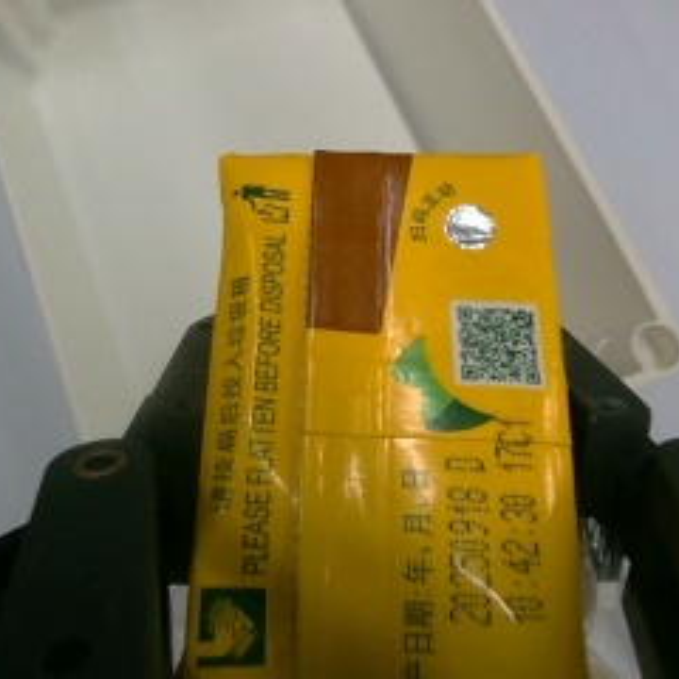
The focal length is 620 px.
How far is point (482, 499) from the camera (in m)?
0.069
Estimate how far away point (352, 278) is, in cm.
7.8
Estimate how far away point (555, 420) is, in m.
0.073
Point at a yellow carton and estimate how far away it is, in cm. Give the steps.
Pixel: (400, 507)
Edge pixels: (210, 415), (567, 415)
Span in pixels = 567 - 210 = 357 px
True span ≈ 4.3 cm
Distance = focal length × true span / span in pixels = 620 × 4.3 / 357 = 7.5 cm
